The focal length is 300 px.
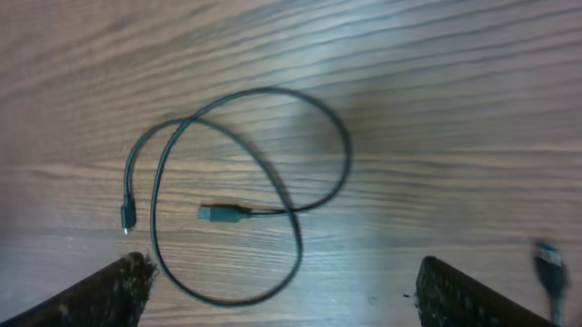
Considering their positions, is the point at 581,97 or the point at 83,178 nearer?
the point at 581,97

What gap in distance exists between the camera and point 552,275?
0.735 ft

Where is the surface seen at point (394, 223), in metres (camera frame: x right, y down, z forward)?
(0.086, 0.050, 0.239)

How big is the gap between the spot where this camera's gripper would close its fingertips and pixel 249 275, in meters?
0.207

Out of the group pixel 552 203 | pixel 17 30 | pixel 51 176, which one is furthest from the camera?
pixel 51 176

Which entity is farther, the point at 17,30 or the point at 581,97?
the point at 17,30

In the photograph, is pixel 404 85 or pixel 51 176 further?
pixel 51 176

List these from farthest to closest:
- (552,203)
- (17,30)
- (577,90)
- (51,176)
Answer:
(51,176)
(17,30)
(552,203)
(577,90)

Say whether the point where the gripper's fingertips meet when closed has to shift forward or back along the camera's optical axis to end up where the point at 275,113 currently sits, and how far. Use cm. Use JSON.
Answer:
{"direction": "forward", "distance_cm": 13.8}

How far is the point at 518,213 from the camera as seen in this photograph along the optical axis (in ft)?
0.710

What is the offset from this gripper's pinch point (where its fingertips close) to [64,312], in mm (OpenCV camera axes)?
(-45, -4, -35)

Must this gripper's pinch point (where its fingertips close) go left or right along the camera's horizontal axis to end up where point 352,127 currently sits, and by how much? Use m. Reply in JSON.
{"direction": "right", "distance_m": 0.049}

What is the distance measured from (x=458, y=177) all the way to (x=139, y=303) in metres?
0.218

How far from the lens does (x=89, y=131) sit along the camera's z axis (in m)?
0.274

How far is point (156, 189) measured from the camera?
0.277 metres

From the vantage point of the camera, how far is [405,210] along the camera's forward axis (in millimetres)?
234

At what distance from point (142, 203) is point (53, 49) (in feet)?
0.515

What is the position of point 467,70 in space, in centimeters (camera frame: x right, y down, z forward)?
(12.1, -6.2, 19.7)

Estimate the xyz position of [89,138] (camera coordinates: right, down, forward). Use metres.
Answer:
(-0.188, -0.022, 0.276)

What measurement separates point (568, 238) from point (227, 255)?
0.274 meters

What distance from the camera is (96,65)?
0.253m

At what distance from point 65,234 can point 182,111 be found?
8.30 inches

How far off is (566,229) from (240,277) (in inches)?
10.56

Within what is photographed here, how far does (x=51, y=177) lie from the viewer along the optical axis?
0.985 ft

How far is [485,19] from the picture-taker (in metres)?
0.187

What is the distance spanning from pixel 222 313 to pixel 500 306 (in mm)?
298

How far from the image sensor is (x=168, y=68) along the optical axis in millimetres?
240
